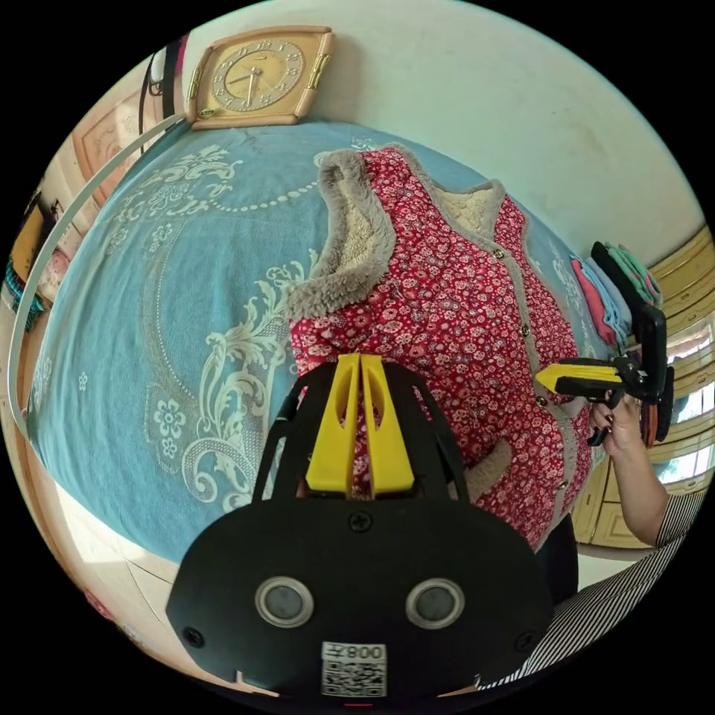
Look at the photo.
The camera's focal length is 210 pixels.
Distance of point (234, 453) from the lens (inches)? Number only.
7

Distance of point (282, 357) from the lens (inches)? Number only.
8

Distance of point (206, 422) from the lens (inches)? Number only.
7

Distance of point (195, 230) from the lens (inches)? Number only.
9

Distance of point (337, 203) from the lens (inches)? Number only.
9

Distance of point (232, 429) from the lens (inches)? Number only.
7

